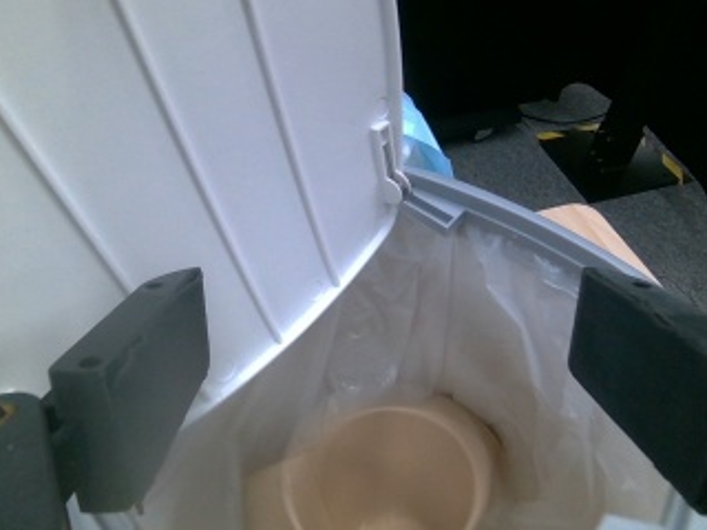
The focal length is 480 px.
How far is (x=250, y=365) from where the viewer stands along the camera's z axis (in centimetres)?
17.6

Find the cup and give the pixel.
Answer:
(398, 464)

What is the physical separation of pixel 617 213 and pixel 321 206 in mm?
1482

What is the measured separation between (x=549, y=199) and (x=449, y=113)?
0.421 m

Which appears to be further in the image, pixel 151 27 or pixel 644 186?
pixel 644 186

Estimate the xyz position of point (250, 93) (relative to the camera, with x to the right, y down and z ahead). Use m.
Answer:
(-0.030, -0.049, 0.138)

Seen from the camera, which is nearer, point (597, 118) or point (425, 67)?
point (425, 67)

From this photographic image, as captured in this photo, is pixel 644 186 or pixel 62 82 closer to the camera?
pixel 62 82

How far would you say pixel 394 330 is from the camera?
0.278 meters

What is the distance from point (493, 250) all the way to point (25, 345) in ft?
0.529

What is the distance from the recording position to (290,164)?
0.159m

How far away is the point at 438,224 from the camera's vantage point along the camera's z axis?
0.193 metres

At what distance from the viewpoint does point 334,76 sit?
0.157m

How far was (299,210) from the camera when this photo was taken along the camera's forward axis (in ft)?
0.557

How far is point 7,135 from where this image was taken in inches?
3.89

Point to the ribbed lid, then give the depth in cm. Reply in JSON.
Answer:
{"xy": [102, 144], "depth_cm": 11.4}

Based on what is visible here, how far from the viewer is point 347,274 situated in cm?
19.8

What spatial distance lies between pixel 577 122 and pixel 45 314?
1846 mm

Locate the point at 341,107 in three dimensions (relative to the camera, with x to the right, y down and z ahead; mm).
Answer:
(-4, -54, 165)
